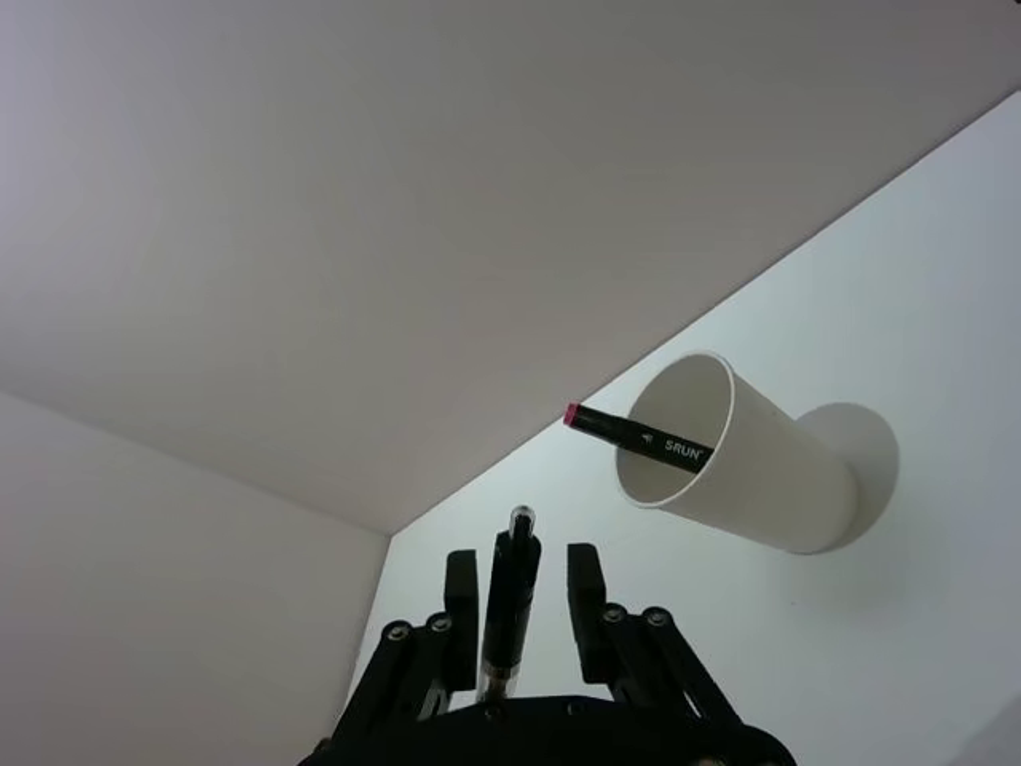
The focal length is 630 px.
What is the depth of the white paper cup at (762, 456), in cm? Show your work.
Physical span ≈ 12.6 cm
Endpoints: (628, 416), (856, 484)
Span in pixels = √((856 - 628)² + (484 - 416)²) = 238 px
Depth = focal length × physical span / span in pixels = 630 × 12.6 / 238 = 33.4 cm
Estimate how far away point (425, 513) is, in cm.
88.3
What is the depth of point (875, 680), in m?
0.30
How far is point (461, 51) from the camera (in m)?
0.40
